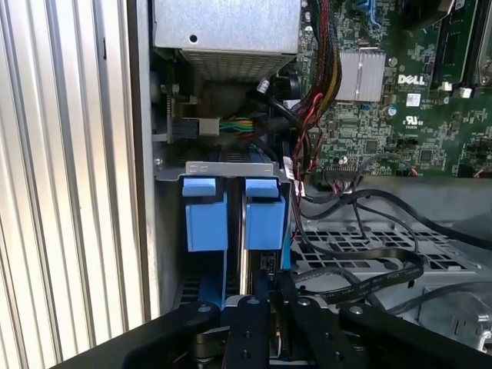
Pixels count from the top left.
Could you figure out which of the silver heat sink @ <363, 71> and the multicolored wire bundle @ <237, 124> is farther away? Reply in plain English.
Between the silver heat sink @ <363, 71> and the multicolored wire bundle @ <237, 124>, the object deeper in the scene is the silver heat sink.

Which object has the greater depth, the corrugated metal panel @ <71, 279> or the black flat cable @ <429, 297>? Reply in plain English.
Of the corrugated metal panel @ <71, 279> and the black flat cable @ <429, 297>, the more remote from the camera is the corrugated metal panel.

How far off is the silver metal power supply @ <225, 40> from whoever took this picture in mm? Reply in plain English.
In this image, the depth of the silver metal power supply @ <225, 40> is roughly 130 mm.

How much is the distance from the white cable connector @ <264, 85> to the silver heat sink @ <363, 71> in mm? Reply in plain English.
The white cable connector @ <264, 85> and the silver heat sink @ <363, 71> sit about 98 mm from each other.

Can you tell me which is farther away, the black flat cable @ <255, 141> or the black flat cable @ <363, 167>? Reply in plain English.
Of the black flat cable @ <255, 141> and the black flat cable @ <363, 167>, the camera is farther from the black flat cable @ <363, 167>.

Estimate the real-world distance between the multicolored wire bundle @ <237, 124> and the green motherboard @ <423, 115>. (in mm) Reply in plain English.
In the real scene, the multicolored wire bundle @ <237, 124> and the green motherboard @ <423, 115> are separated by 195 mm, point to point.

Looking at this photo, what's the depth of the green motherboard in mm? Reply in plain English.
The camera's distance to the green motherboard comes out to 292 mm.

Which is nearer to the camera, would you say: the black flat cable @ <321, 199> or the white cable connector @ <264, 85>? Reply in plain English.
Between the black flat cable @ <321, 199> and the white cable connector @ <264, 85>, the one more in the foreground is the white cable connector.

